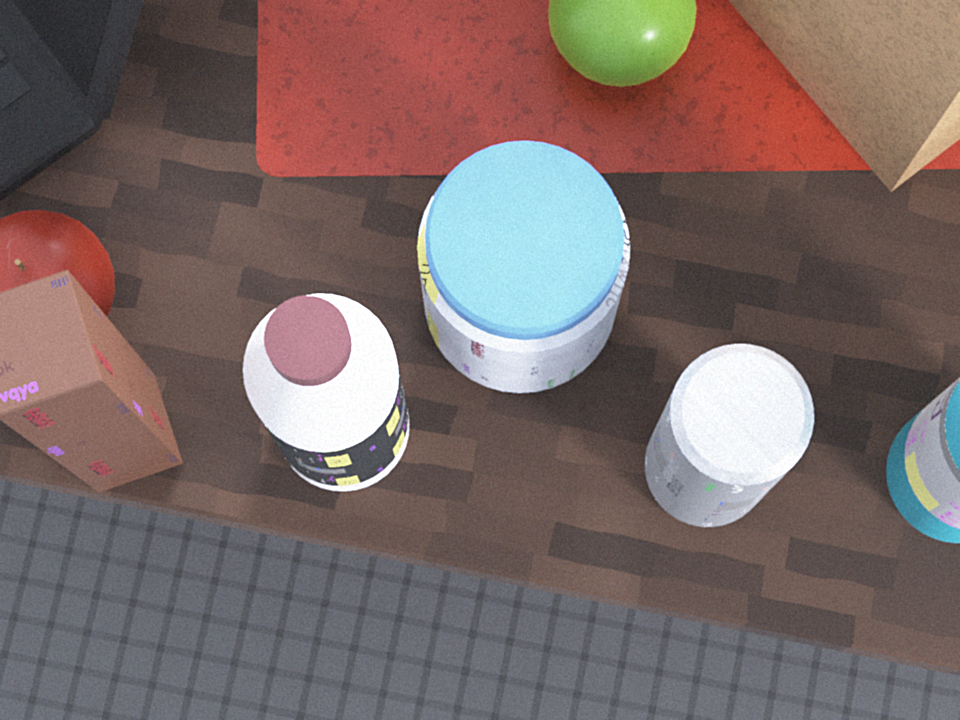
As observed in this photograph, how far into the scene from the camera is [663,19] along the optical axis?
860 millimetres

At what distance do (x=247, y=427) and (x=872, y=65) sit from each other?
30.5cm

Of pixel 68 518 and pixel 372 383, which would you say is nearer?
pixel 372 383

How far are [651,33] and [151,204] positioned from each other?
0.764 ft

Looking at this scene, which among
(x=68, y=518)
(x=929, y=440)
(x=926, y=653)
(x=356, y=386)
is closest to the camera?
(x=356, y=386)

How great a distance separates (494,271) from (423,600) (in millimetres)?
727

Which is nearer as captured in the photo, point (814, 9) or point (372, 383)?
point (372, 383)

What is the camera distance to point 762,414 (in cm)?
74.4

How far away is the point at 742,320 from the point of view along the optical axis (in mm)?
888

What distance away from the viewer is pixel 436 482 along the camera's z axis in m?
0.874

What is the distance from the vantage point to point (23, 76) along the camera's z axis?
90.0 cm

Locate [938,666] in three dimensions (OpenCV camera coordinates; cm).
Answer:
(19.5, 13.1, 86.4)

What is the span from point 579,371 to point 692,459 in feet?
0.453

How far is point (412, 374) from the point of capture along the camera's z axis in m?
0.884

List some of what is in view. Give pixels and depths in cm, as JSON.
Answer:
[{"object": "can", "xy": [728, 434], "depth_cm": 74.2}, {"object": "jar", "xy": [522, 265], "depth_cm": 77.9}]

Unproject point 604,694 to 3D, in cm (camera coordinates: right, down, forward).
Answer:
(9.0, 24.1, 146.0)

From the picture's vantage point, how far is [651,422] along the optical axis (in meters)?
0.879

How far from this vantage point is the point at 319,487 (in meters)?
0.874
